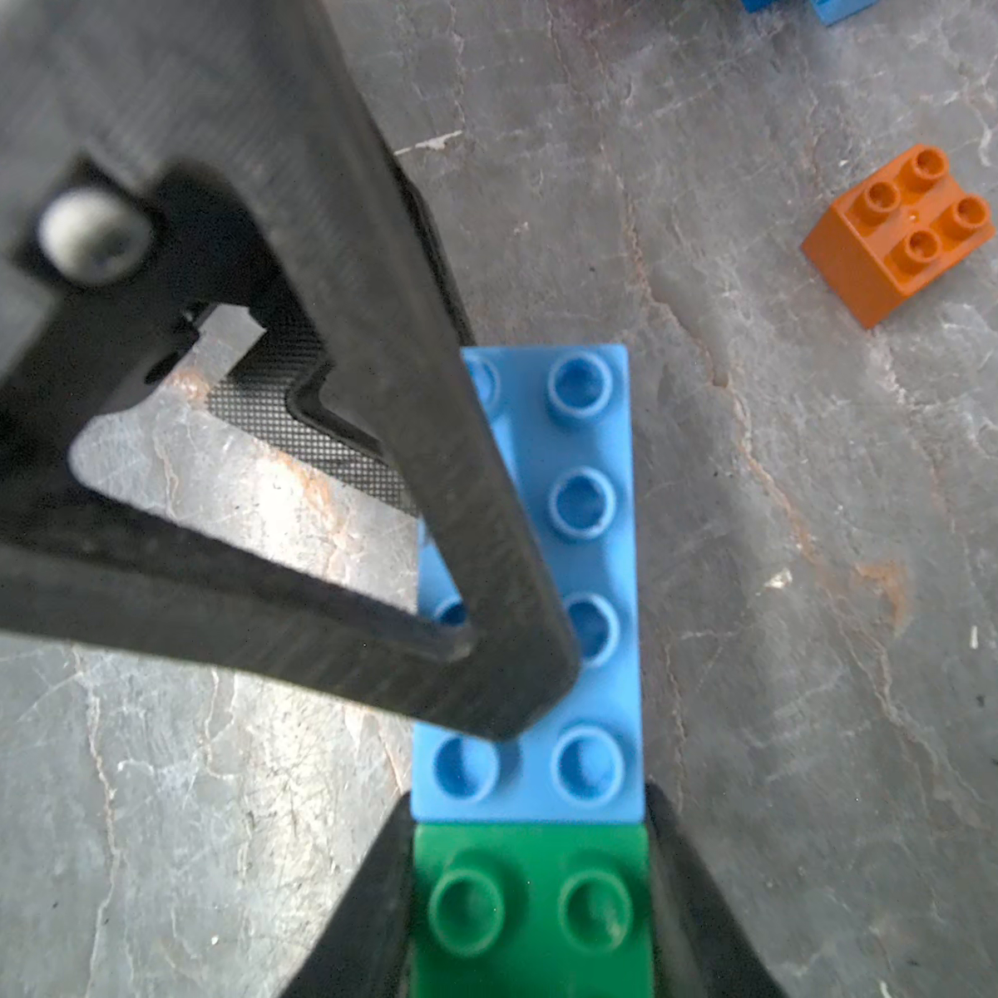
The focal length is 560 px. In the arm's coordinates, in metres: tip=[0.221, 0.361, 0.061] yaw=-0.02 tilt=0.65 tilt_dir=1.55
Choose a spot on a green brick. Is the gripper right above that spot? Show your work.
Green brick: at (529, 896)
Spot straight below the gripper: (531, 816)
Gap right in the picture ≈ 0.000 m
Gap up in the picture ≈ -0.002 m
Picture right, in the arm's axes = (cos(yaw), sin(yaw)) = (cos(-0.02), sin(-0.02)) = (1.000, -0.020)
Picture up, in the arm's axes = (-sin(yaw), cos(yaw)) = (0.020, 1.000)
Move = gap right · picture right + gap up · picture up = 0.000 · (1.000, -0.020) + (-0.002) · (0.020, 1.000) = (0.000, -0.002) m
Goal = tip + move = (0.221, 0.361) + (0.000, -0.002) = (0.221, 0.359) m
Distance to move = √(0.000² + (-0.002)²) = 0.002 m
Lined up (within 0.02 m)? 0.002 < 0.02, so yes
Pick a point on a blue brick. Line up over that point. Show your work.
Blue brick: at (568, 774)
Spot straight below the gripper: (531, 816)
Gap right in the picture ≈ 0.005 m
Gap up in the picture ≈ 0.012 m
Picture right, in the arm's axes = (cos(yaw), sin(yaw)) = (cos(-0.02), sin(-0.02)) = (1.000, -0.020)
Picture up, in the arm's axes = (-sin(yaw), cos(yaw)) = (0.020, 1.000)
Move = gap right · picture right + gap up · picture up = 0.005 · (1.000, -0.020) + 0.012 · (0.020, 1.000) = (0.005, 0.012) m
Goal = tip + move = (0.221, 0.361) + (0.005, 0.012) = (0.226, 0.373) m
Distance to move = √(0.005² + 0.012²) = 0.013 m
Lined up already (within 0.02 m)? 0.013 < 0.02, so yes
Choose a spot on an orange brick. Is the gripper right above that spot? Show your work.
Orange brick: at (906, 223)
Spot straight below the gripper: (531, 816)
Gap right in the picture ≈ 0.100 m
Gap up in the picture ≈ 0.129 m
Picture right, in the arm's axes = (cos(yaw), sin(yaw)) = (cos(-0.02), sin(-0.02)) = (1.000, -0.020)
Picture up, in the arm's axes = (-sin(yaw), cos(yaw)) = (0.020, 1.000)
Move = gap right · picture right + gap up · picture up = 0.100 · (1.000, -0.020) + 0.129 · (0.020, 1.000) = (0.103, 0.127) m
Goal = tip + move = (0.221, 0.361) + (0.103, 0.127) = (0.324, 0.488) m
Distance to move = √(0.103² + 0.127²) = 0.164 m
Lined up (within 0.02 m)? 0.164 ≥ 0.02, so no
